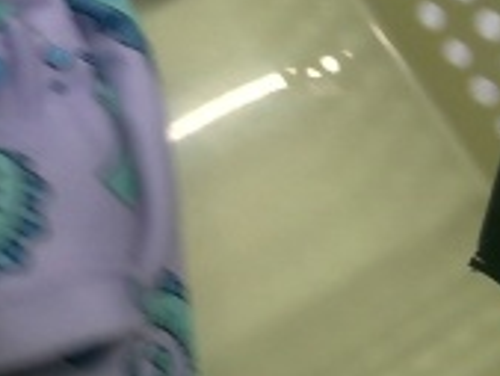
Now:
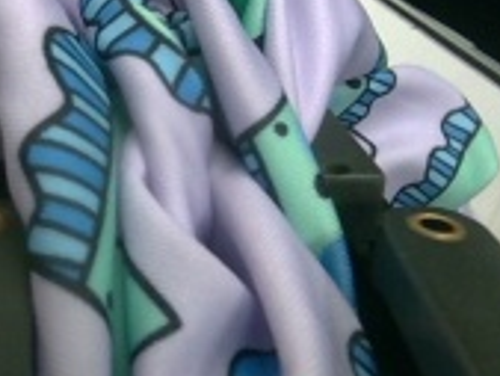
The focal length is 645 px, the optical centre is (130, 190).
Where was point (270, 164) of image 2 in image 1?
moved
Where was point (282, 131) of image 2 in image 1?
moved
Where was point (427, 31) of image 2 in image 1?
out of view
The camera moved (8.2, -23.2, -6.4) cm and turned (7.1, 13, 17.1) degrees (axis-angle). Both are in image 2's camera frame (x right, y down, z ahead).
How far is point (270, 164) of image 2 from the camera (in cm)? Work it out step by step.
Same point in image 1: it moved, so can't triangulate
Depth by eye ≈ 8.2 cm
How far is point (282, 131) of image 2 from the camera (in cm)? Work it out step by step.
Same point in image 1: it moved, so can't triangulate
Depth by eye ≈ 8.3 cm
